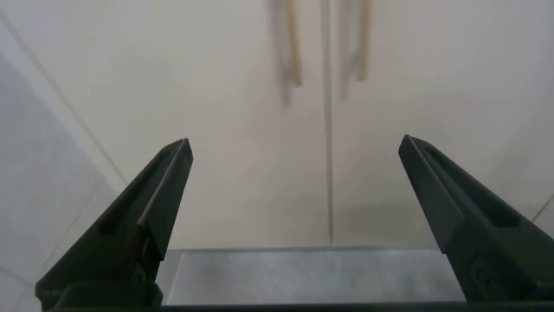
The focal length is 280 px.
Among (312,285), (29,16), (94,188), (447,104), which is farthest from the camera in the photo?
(312,285)

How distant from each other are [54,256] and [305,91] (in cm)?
46.9

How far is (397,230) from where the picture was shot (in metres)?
0.638

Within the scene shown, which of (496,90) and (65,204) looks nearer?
(496,90)

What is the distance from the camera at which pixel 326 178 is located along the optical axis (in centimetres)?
52.6

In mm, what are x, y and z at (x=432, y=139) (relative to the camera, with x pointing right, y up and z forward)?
(249, 33, 448)

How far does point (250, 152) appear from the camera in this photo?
1.580ft

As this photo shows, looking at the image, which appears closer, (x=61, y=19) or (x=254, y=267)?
(x=61, y=19)

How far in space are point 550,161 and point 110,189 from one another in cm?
81.2

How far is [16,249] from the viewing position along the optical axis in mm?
391

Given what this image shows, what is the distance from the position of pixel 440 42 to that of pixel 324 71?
14.2cm

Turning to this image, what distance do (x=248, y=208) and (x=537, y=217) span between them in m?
0.599

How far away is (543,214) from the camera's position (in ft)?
1.872

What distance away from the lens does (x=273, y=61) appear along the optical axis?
36.7 cm

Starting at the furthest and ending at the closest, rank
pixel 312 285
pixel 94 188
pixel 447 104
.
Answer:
pixel 312 285 > pixel 94 188 > pixel 447 104

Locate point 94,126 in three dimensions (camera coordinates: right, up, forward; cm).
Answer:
(-29.3, 5.3, 45.3)

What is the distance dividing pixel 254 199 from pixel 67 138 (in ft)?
1.134

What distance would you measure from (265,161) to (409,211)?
0.325 metres

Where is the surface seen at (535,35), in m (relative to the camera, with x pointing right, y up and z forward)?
(0.308, 0.147, 0.332)

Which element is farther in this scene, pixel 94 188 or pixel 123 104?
pixel 94 188

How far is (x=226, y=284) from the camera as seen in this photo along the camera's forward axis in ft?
2.582

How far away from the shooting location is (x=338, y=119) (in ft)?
1.404

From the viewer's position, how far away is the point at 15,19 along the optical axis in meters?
0.338
